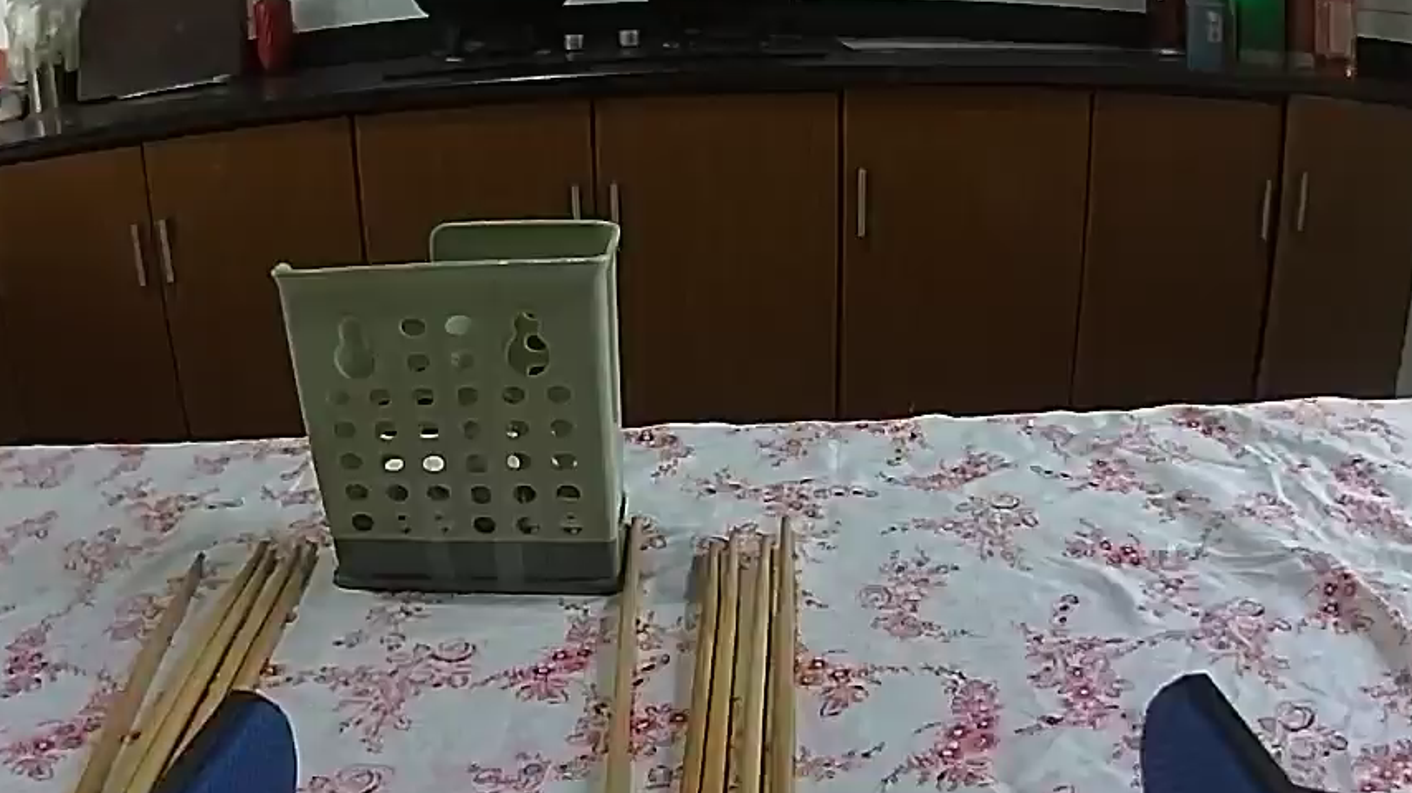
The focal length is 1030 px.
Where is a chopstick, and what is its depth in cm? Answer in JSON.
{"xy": [625, 636], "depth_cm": 38.4}
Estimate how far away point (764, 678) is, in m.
0.362
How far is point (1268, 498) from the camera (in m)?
0.482
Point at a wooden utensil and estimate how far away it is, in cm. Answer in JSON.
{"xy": [708, 554], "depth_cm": 45.1}
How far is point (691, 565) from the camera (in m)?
0.441
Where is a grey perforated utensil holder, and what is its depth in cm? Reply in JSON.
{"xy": [460, 382], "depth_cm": 38.5}
